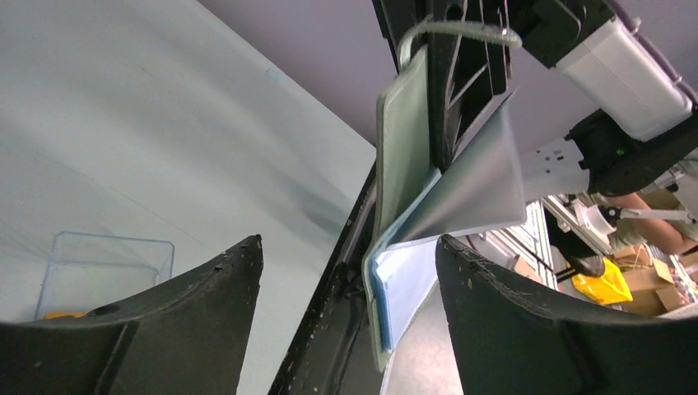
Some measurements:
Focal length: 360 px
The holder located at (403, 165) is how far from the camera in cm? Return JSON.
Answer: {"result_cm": 15.1}
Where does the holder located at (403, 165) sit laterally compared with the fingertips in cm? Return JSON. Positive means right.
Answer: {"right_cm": 2.4}
